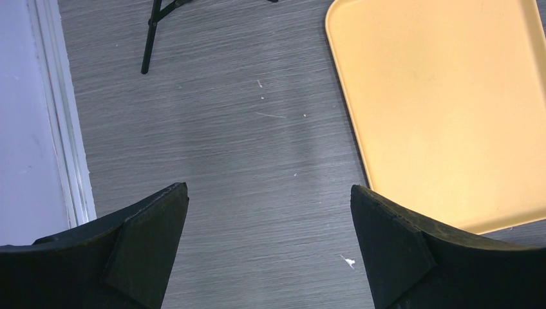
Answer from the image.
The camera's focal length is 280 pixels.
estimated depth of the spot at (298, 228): 13.6 inches.
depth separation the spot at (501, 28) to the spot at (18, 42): 2.2 inches.
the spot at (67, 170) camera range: 15.0 inches.
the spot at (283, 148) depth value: 13.5 inches.
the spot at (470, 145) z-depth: 12.7 inches.
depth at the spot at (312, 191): 13.5 inches.
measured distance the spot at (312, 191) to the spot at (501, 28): 11.2 inches.
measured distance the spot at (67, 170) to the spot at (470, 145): 20.5 inches.
